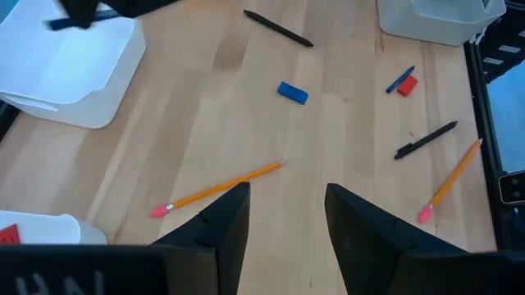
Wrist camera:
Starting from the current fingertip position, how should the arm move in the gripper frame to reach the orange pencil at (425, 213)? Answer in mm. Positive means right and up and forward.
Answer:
(222, -162, 233)
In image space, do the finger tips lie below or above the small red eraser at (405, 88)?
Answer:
below
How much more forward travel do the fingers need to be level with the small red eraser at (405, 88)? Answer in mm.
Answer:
382
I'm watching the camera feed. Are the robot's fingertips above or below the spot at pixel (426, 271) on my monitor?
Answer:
above
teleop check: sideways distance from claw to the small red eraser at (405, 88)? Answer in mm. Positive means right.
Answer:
238
